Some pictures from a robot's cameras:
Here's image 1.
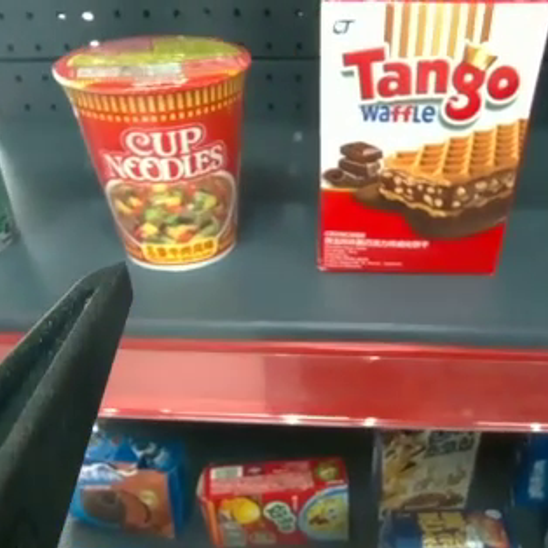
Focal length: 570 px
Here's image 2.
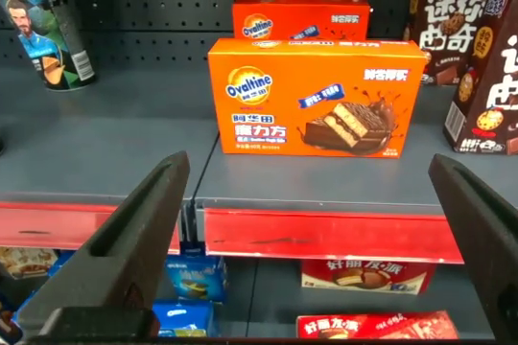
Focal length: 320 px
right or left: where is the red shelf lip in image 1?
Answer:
Right
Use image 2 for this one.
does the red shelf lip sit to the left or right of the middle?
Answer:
Left
